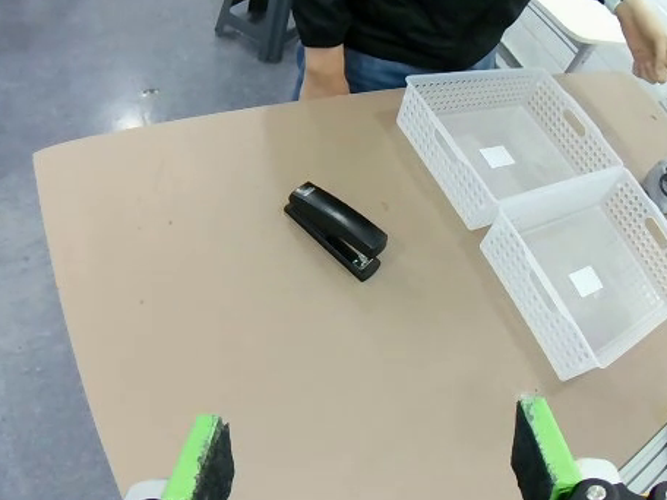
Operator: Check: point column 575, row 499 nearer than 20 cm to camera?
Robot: Yes.
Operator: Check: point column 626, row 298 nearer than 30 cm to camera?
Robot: No.
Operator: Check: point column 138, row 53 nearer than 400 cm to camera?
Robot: Yes.
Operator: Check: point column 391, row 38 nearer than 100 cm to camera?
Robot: Yes.
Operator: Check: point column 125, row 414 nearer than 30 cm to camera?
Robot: No.
